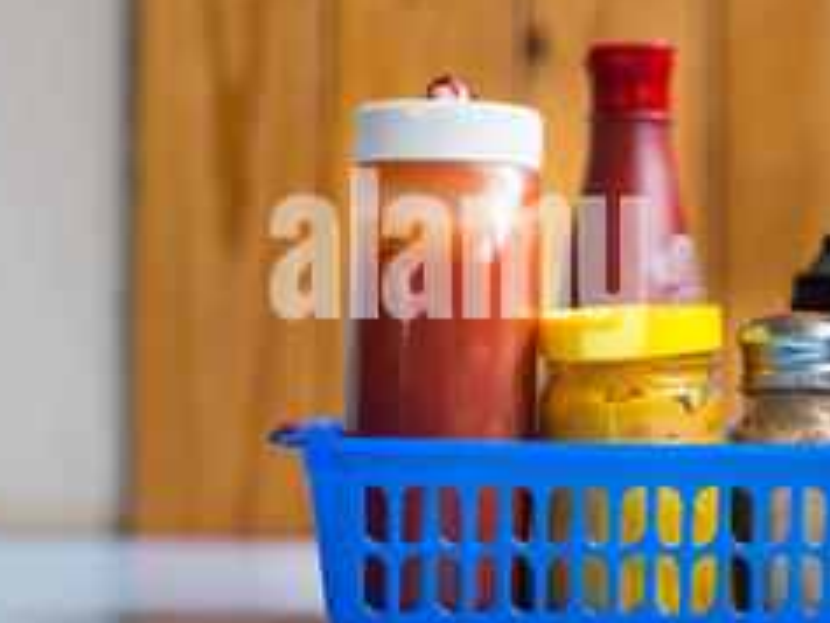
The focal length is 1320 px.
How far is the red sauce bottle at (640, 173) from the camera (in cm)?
73.5
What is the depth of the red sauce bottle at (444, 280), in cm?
60.2
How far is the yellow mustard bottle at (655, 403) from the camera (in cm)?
59.5
